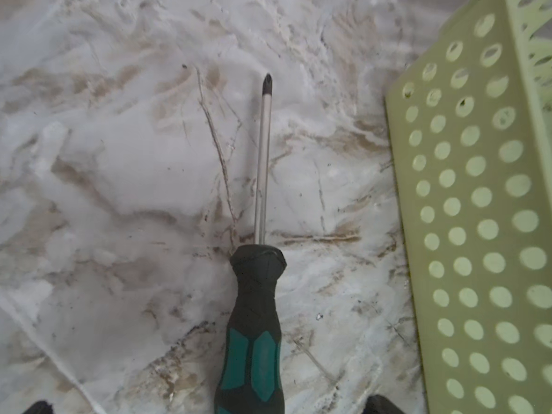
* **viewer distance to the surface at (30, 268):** 13.1 centimetres.
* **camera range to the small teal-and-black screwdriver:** 13.8 centimetres.
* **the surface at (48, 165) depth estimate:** 14.5 centimetres.
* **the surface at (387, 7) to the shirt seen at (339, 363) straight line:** Not visible.
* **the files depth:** Files not visible.
